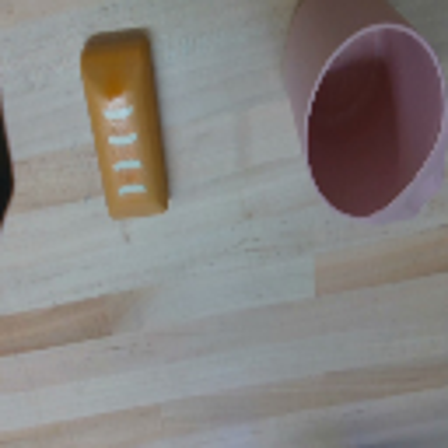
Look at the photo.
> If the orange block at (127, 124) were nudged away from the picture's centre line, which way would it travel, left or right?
left
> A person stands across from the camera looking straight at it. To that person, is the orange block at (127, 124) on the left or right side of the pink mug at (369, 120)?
right
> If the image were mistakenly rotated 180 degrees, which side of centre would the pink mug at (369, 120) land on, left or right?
left
